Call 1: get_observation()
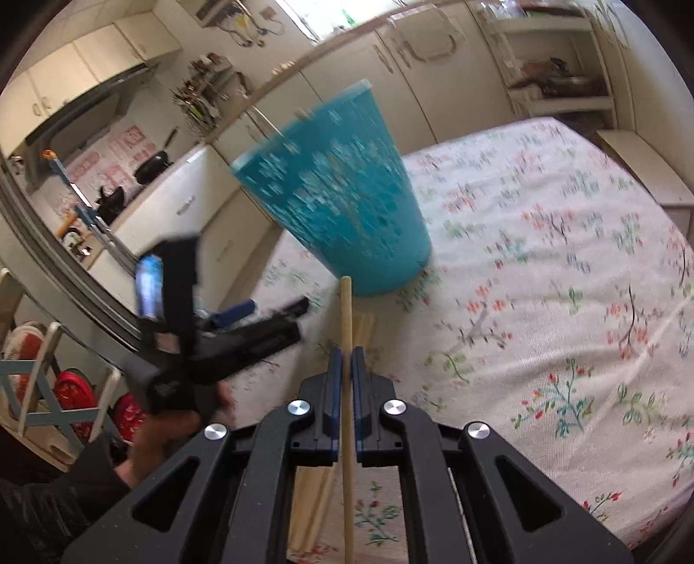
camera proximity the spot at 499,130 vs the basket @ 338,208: the basket @ 338,208
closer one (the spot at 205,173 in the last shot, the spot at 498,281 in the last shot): the spot at 498,281 in the last shot
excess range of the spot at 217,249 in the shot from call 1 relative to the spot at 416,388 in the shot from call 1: 114 cm
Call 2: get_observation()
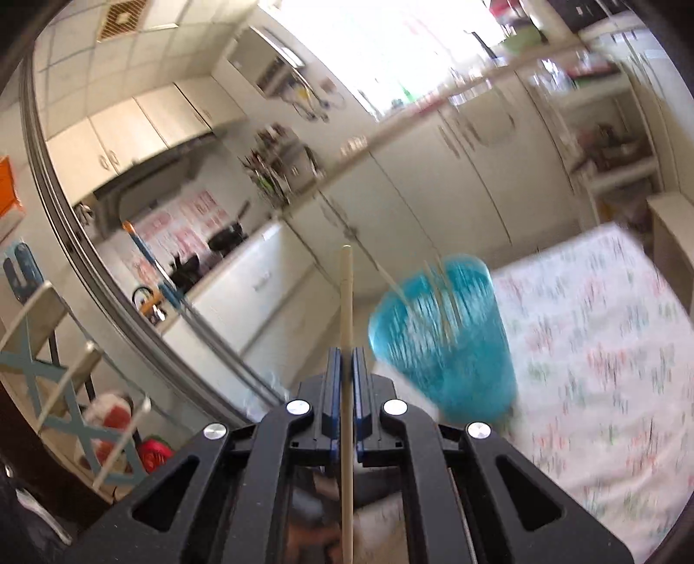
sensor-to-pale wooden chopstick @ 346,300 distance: 15 cm
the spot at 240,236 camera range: 161 cm
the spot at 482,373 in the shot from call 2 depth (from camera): 21 cm
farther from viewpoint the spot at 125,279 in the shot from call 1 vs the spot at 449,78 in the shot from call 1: the spot at 125,279 in the shot from call 1
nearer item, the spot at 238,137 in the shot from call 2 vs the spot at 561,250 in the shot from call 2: the spot at 561,250 in the shot from call 2
